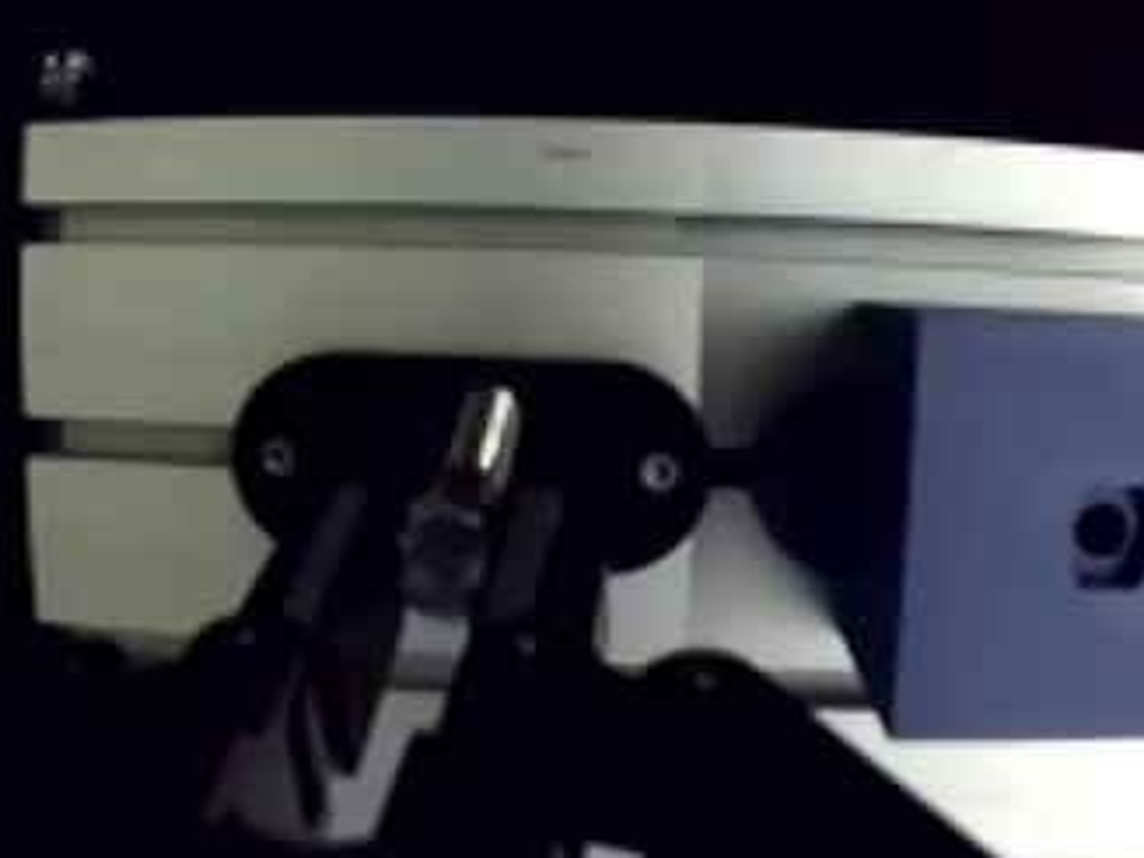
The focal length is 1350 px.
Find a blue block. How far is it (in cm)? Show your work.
Location: (1026, 467)
Opposite edges: (1016, 736), (1039, 316)
Size in pixels = √((1039 - 1016)² + (736 - 316)²) = 421 px
True size ≈ 7.3 cm
Distance = focal length · true size / size in pixels = 1350 · 7.3 / 421 = 23.4 cm
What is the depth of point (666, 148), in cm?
28.5
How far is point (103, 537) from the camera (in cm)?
29.2
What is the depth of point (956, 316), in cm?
21.9
